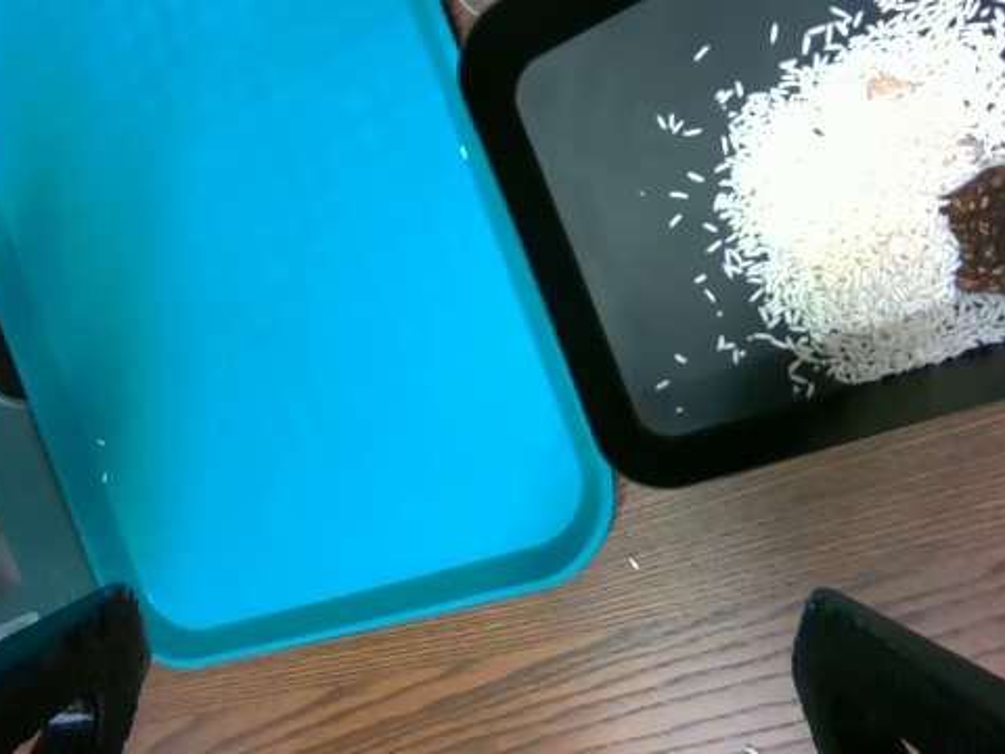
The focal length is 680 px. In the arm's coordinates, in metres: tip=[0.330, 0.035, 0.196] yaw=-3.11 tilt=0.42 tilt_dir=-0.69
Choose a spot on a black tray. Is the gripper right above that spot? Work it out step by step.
Black tray: at (564, 105)
Where the gripper would land: (624, 387)
Gap right in the picture ~ -0.027 m
Gap up in the picture ~ 0.114 m
Picture right, in the arm's axes = (cos(yaw), sin(yaw)) = (cos(-3.11), sin(-3.11)) = (-1.000, -0.032)
Picture up, in the arm's axes = (-sin(yaw), cos(yaw)) = (0.032, -1.000)
Move = gap right * picture right + gap up * picture up = -0.027 * (-1.000, -0.032) + 0.114 * (0.032, -1.000) = (0.031, -0.113) m
New position = tip + move = (0.330, 0.035) + (0.031, -0.113) = (0.361, -0.078) m
Distance to move = sqrt(0.031**2 + (-0.113)**2) = 0.117 m
Lined up (within 0.02 m)? 0.117 >= 0.02, so no
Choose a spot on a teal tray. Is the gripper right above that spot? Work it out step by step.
Teal tray: at (336, 478)
Where the gripper would land: (624, 387)
Gap right in the picture ~ -0.139 m
Gap up in the picture ~ -0.056 m
Picture right, in the arm's axes = (cos(yaw), sin(yaw)) = (cos(-3.11), sin(-3.11)) = (-1.000, -0.032)
Picture up, in the arm's axes = (-sin(yaw), cos(yaw)) = (0.032, -1.000)
Move = gap right * picture right + gap up * picture up = -0.139 * (-1.000, -0.032) + (-0.056) * (0.032, -1.000) = (0.137, 0.060) m
New position = tip + move = (0.330, 0.035) + (0.137, 0.060) = (0.467, 0.095) m
Distance to move = sqrt(0.137**2 + 0.060**2) = 0.150 m
Lined up (within 0.02 m)? 0.150 >= 0.02, so no
